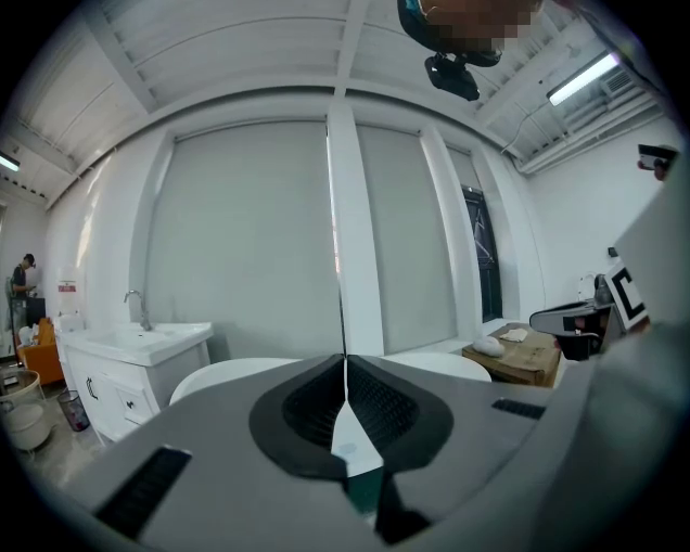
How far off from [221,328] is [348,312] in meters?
0.86

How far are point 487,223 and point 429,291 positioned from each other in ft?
4.61

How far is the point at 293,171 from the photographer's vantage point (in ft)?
3.64

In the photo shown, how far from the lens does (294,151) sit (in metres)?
1.12

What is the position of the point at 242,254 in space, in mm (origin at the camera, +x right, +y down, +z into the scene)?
(-689, -146, 997)

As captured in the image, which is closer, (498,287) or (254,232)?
(254,232)

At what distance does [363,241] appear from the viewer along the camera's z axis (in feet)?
3.34

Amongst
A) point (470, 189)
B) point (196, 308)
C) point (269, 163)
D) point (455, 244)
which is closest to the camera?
point (196, 308)

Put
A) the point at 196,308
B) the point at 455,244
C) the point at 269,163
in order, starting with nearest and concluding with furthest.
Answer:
the point at 196,308 → the point at 269,163 → the point at 455,244

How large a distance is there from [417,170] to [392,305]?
1294mm

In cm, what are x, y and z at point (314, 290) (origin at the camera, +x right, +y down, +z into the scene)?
(-20.6, 9.4, 107.9)

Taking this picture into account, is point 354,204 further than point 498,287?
No

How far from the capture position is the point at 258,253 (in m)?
1.02

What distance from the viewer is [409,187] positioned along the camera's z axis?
4.287 feet

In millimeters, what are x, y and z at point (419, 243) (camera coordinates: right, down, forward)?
(611, -268, 1269)

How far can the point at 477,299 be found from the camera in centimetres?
112.1

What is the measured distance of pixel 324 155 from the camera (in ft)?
3.85

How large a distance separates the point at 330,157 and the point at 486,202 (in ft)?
6.32

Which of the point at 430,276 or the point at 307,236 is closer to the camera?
the point at 307,236

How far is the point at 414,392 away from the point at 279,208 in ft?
4.07

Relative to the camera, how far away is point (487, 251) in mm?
1621

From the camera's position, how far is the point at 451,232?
50.83 inches

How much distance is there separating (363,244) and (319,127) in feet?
4.03
